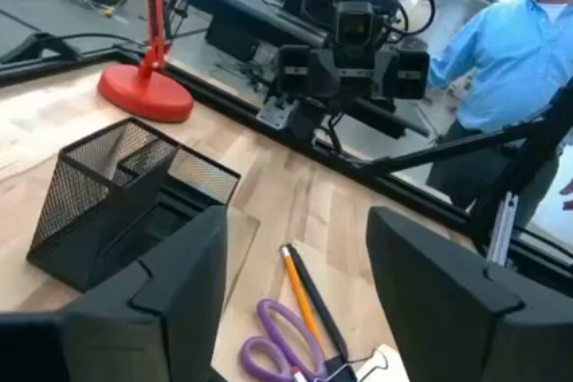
Which one's closer to the fingers, the purple-handled scissors or the dark pen? Answer: the purple-handled scissors
